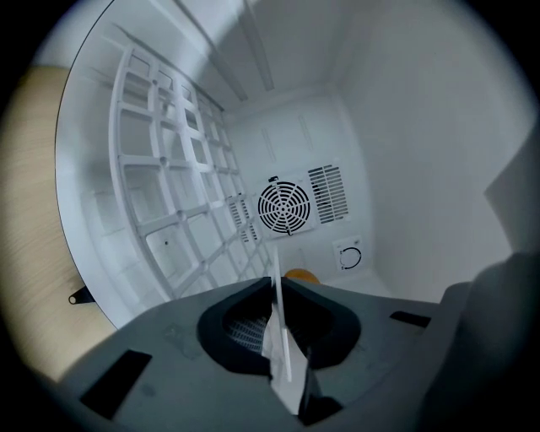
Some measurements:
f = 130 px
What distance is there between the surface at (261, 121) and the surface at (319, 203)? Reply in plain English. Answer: The straight-line distance between the surface at (261, 121) and the surface at (319, 203) is 14.7 cm.
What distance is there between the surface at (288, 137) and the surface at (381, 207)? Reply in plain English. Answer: The straight-line distance between the surface at (288, 137) and the surface at (381, 207) is 16.7 cm.
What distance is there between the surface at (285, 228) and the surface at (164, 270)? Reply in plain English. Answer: The straight-line distance between the surface at (285, 228) and the surface at (164, 270) is 24.4 cm.
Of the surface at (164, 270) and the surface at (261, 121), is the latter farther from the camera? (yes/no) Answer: no
